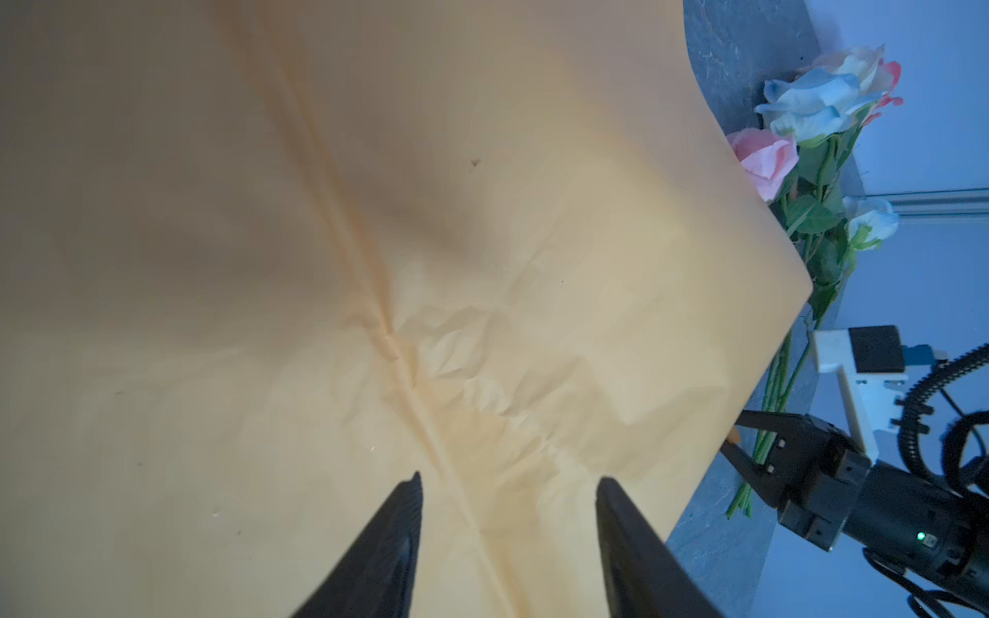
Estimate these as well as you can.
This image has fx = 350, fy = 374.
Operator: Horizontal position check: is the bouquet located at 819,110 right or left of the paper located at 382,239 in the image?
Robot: right
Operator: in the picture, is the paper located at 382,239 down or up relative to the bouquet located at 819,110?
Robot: down
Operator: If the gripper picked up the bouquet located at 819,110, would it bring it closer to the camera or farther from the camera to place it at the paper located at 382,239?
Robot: closer
